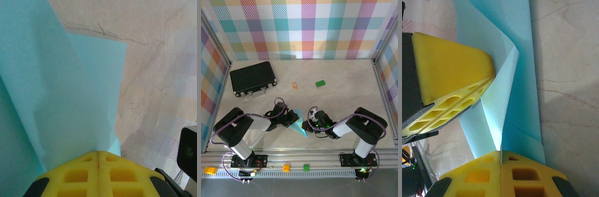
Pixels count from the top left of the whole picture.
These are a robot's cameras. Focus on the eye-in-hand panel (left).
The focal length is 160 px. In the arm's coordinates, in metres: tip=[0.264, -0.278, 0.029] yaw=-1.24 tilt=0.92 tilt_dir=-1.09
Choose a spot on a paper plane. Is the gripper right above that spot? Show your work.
Paper plane: at (50, 82)
Spot straight below the gripper: (83, 152)
Offset right in the image ≈ -0.019 m
Offset up in the image ≈ 0.048 m
Image right, in the arm's axes = (cos(yaw), sin(yaw)) = (cos(-1.24), sin(-1.24)) = (0.325, -0.946)
Image up, in the arm's axes = (-sin(yaw), cos(yaw)) = (0.946, 0.325)
Move = offset right × image right + offset up × image up = -0.019 × (0.325, -0.946) + 0.048 × (0.946, 0.325) = (0.039, 0.034) m
New position = tip + move = (0.264, -0.278) + (0.039, 0.034) = (0.303, -0.244) m
Distance to move = √(0.039² + 0.034²) = 0.052 m
Lined up (within 0.02 m)? 0.052 ≥ 0.02, so no
